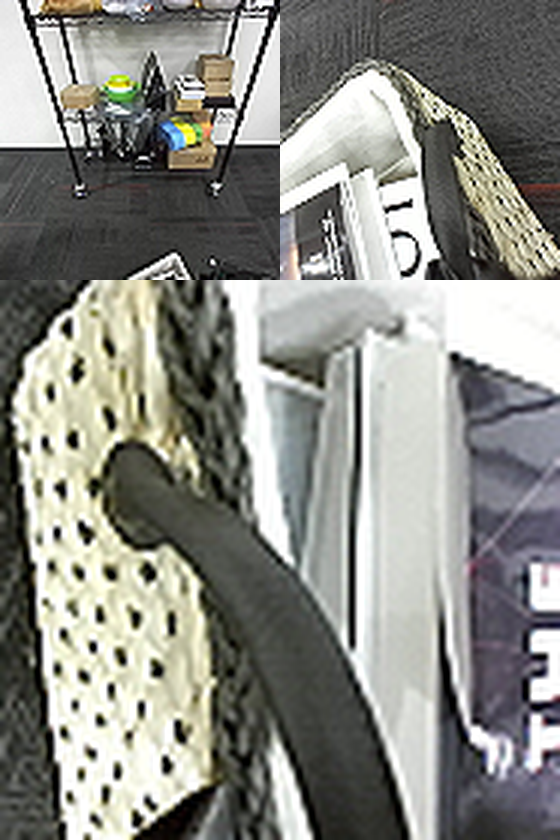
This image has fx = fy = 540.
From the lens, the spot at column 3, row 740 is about 24 cm away.
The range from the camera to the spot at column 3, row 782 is 24 cm.
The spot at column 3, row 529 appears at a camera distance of 24 cm.
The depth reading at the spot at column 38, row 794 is 25 cm.
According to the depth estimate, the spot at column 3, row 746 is 24 cm from the camera.
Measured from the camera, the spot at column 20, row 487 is 25 cm away.
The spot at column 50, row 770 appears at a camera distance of 26 cm.
